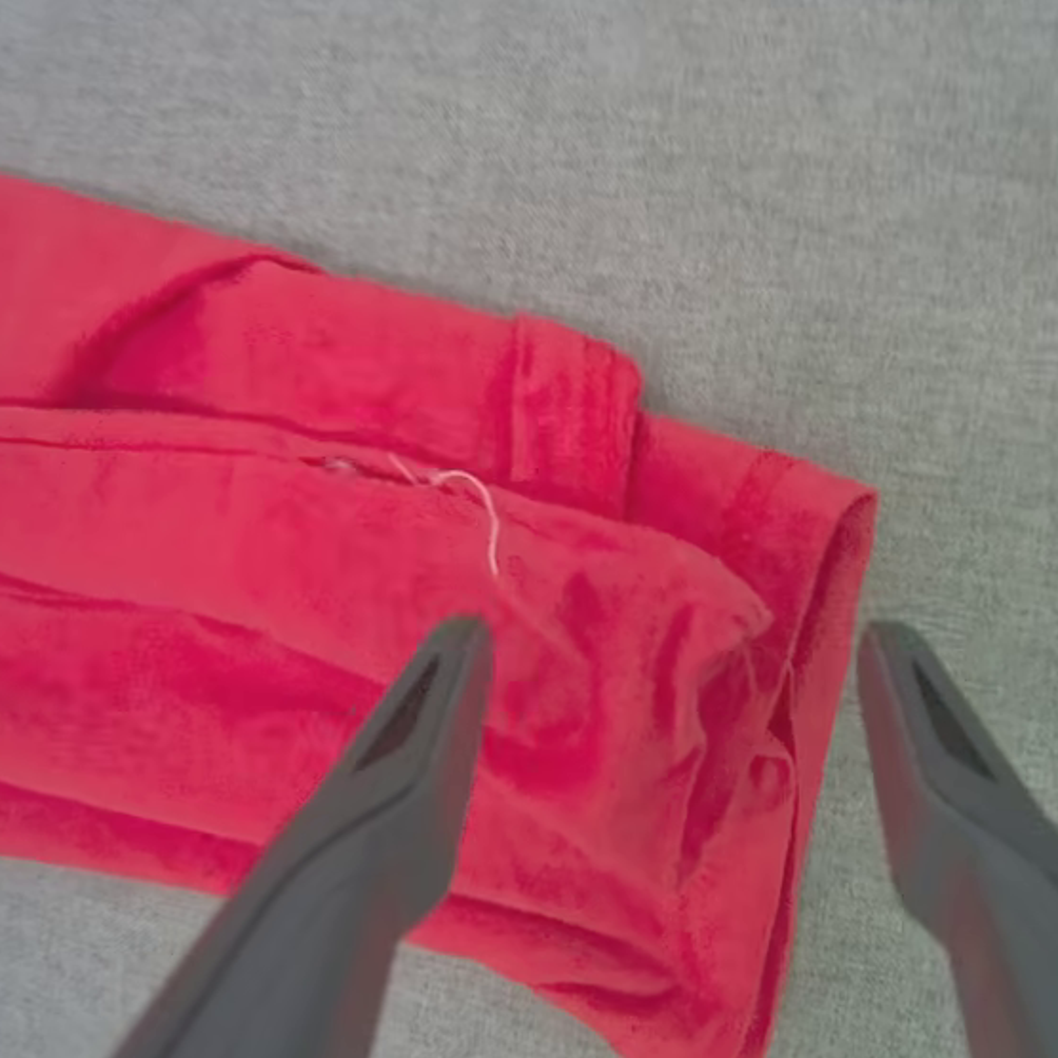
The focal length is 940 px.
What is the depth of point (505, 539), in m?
0.136
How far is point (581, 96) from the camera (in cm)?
17.5
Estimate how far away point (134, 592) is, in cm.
16.2
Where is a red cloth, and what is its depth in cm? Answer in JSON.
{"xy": [16, 558], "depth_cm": 16.7}
